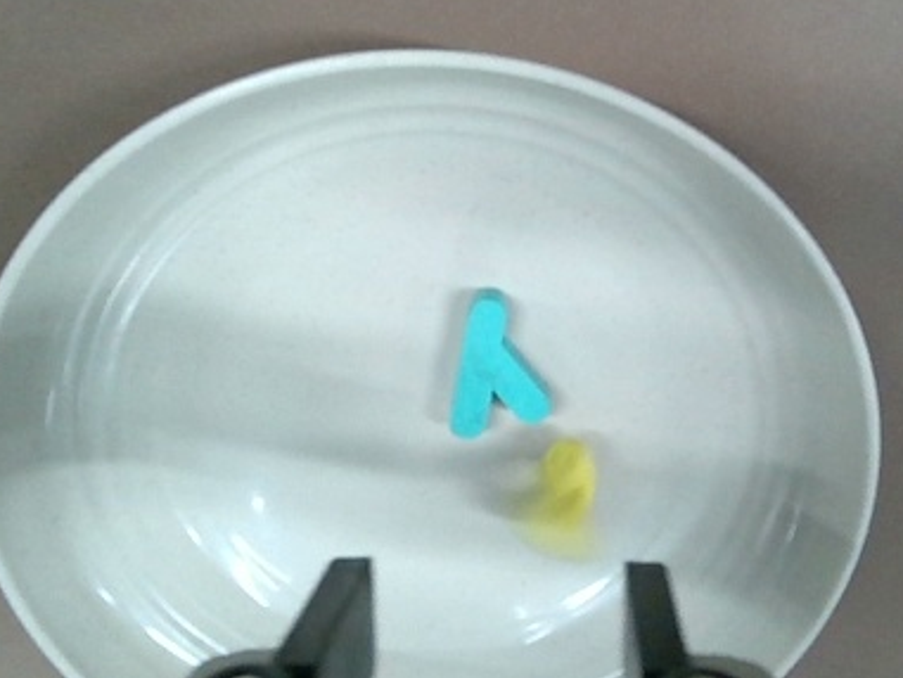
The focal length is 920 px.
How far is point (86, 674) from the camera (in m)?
0.215
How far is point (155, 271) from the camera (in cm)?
19.5
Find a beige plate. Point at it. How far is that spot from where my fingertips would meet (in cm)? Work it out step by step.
Where the fingertips would meet: at (502, 615), depth: about 16.4 cm
Beige plate: at (155, 278), depth: about 19.6 cm
Forward = object depth - fingertip depth = 19.6 - 16.4 = 3.2 cm
Right of the fingertips: about -7.6 cm
Down from the fingertips: about -6.0 cm
Total distance = sqrt(forward^2 + right^2 + down^2) = sqrt(3.2^2 + (-7.6)^2 + (-6.0)^2) = 10.2 cm
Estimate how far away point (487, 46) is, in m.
0.191
